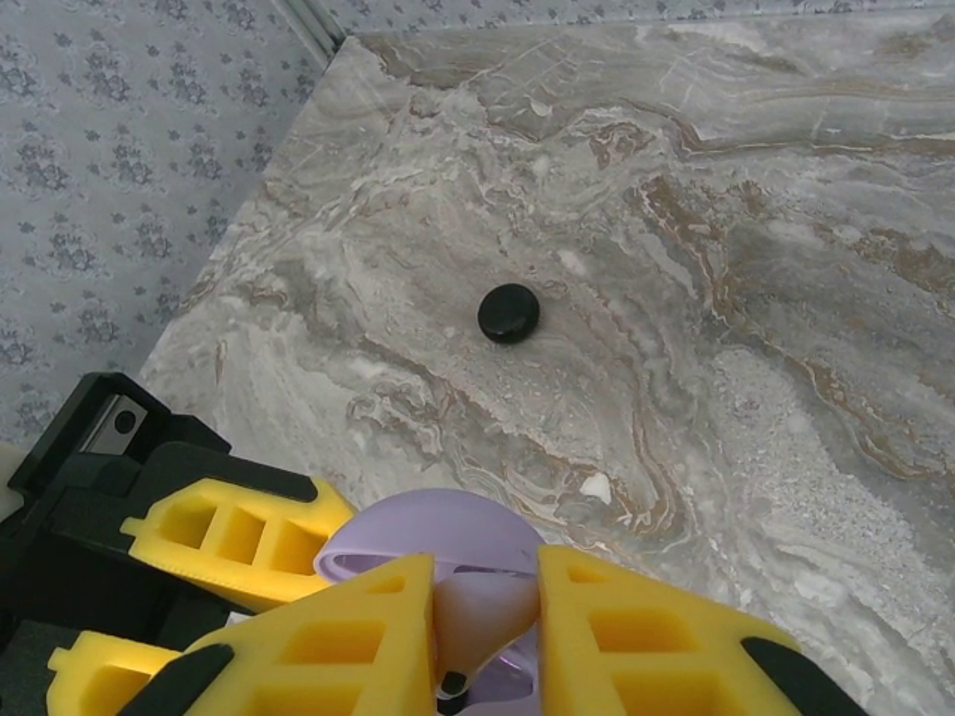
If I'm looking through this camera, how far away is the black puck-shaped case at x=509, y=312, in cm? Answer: The depth is 44.5 cm.
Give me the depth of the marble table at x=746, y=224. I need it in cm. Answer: The camera is 41.4 cm from the marble table at x=746, y=224.
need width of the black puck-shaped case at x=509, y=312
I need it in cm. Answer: I'd estimate 4.8 cm.
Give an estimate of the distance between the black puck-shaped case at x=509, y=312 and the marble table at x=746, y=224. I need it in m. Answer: Best guess: 0.181 m.
